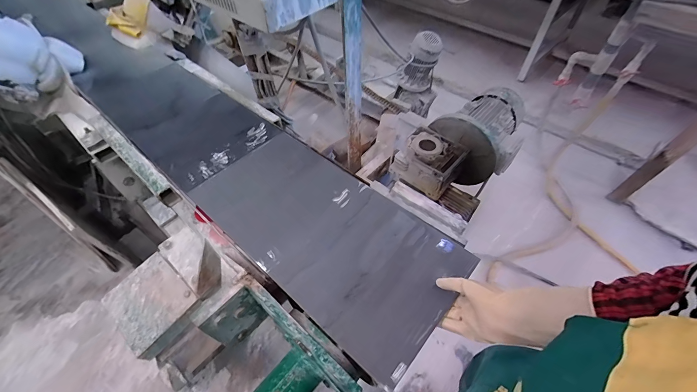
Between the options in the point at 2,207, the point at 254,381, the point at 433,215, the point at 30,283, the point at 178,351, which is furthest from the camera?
the point at 2,207

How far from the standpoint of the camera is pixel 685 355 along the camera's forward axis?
0.17m

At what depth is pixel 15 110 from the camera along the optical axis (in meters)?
1.10

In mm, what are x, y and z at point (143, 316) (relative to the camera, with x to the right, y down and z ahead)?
(-639, 376, 932)

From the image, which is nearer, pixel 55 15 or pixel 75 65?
pixel 75 65

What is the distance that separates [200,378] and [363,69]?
2391 millimetres

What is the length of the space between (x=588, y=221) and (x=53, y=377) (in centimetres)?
255.9

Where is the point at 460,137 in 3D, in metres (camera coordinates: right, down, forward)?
(0.276, -0.144, 0.737)

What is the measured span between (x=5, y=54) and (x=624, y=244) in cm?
259.8

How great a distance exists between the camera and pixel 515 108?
0.84 meters

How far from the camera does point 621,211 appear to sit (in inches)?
63.20

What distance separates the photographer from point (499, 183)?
5.614ft

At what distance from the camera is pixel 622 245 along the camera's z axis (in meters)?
1.51

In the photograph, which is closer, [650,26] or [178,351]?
[178,351]

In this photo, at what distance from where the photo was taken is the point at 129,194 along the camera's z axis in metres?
1.10

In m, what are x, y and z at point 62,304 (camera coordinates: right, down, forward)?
(-1.281, 0.488, 1.344)

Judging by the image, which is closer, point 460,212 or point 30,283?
point 460,212

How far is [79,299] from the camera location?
4.491 ft

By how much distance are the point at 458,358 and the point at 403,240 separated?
0.83 m

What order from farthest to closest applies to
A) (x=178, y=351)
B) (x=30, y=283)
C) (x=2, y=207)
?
(x=2, y=207)
(x=30, y=283)
(x=178, y=351)

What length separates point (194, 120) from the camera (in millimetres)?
892

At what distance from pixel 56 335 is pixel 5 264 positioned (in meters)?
0.50

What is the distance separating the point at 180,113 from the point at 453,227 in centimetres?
83.6
